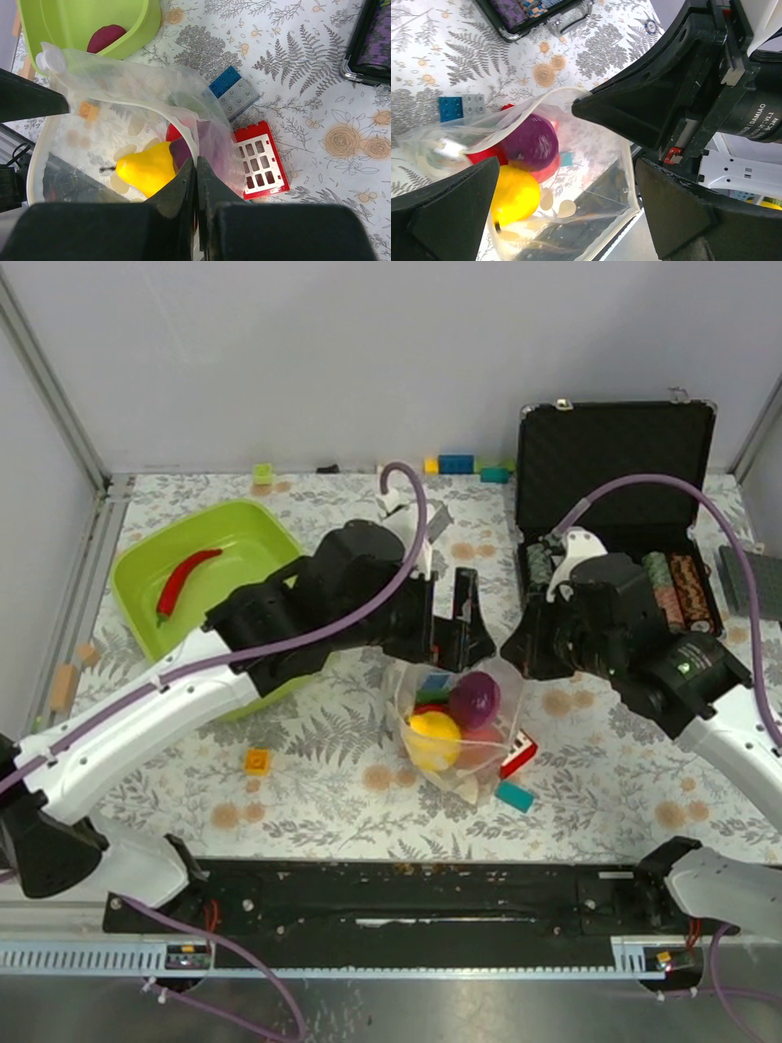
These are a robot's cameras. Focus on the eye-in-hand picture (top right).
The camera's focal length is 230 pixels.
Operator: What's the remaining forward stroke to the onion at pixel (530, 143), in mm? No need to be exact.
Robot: roughly 73 millimeters
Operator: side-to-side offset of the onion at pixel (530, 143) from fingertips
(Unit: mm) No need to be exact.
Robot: left 40 millimeters
